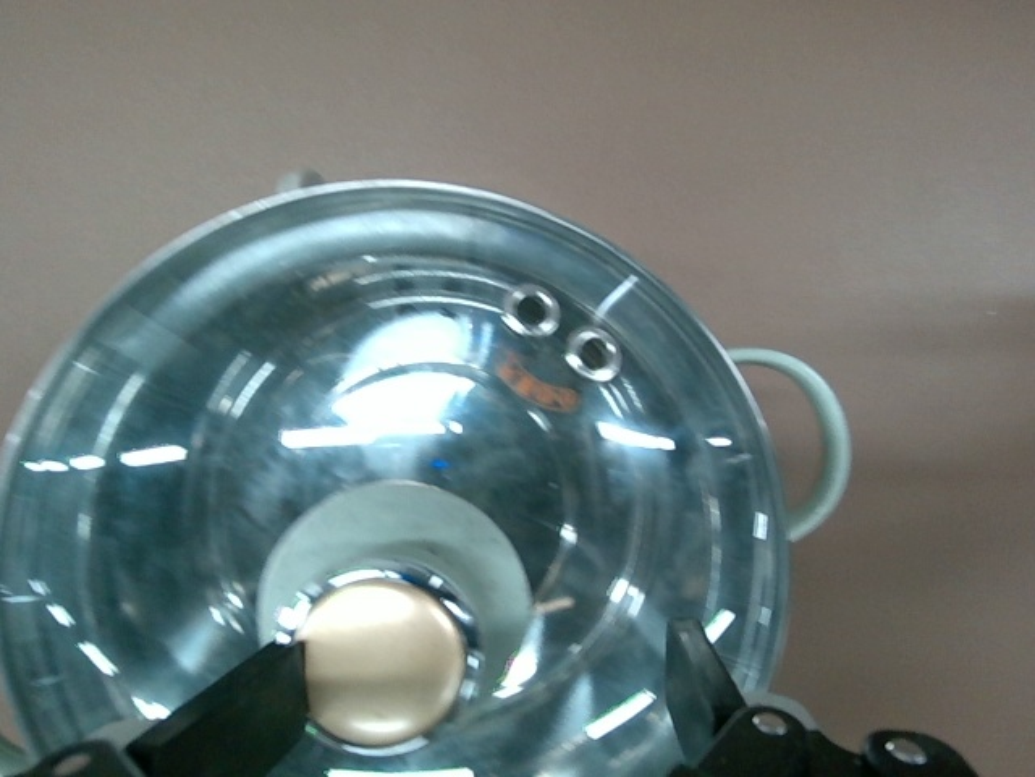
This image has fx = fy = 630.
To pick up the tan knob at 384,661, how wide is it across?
About 3.6cm, judging by the image.
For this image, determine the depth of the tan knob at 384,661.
14.0cm.
